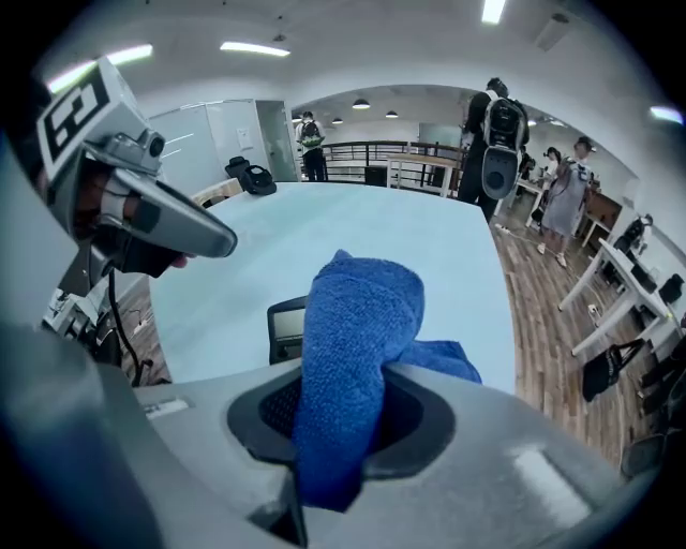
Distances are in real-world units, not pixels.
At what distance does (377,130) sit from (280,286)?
747.7cm

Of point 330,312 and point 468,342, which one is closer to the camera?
point 330,312

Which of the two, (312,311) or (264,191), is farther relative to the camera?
(264,191)

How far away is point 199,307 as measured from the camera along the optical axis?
0.681 feet

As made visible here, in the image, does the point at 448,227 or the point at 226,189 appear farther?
the point at 226,189

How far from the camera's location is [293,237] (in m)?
0.335

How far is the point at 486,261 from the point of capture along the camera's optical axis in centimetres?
24.3

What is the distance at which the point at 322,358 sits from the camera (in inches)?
2.84

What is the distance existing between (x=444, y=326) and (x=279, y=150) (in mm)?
5275

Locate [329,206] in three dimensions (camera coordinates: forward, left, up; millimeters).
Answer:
(461, 48, 211)

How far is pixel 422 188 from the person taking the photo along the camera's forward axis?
114.86 inches

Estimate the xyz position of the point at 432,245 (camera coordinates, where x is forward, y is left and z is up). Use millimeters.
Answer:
(285, -166, 61)

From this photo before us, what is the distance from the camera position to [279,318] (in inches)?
5.42

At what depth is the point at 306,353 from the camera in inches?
2.99

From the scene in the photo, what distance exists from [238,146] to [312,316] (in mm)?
4179

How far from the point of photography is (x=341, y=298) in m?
0.077

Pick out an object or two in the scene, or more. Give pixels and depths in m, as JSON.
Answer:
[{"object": "blue cloth", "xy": [353, 321], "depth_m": 0.073}]

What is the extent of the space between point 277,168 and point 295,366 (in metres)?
5.421
